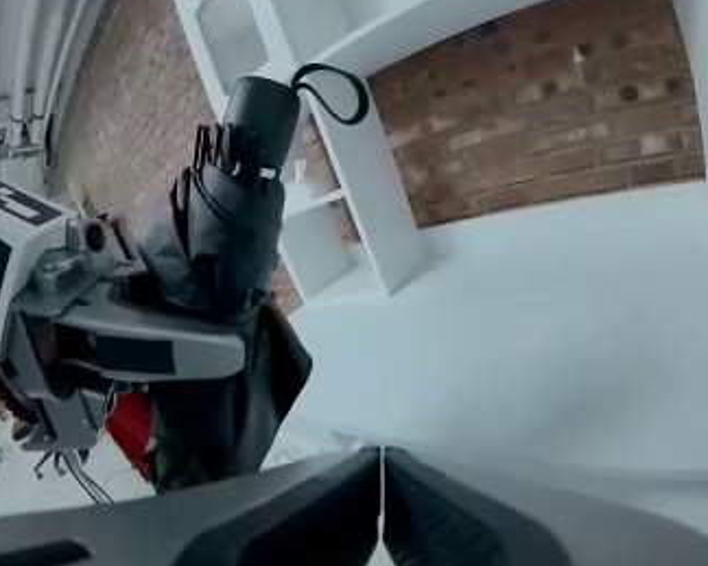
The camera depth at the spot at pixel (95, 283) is 17.3 centimetres.
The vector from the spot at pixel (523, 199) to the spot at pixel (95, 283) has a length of 87.8 centimetres.
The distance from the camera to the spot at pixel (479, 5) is 48.3 centimetres.
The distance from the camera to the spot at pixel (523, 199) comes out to 78.2 centimetres.
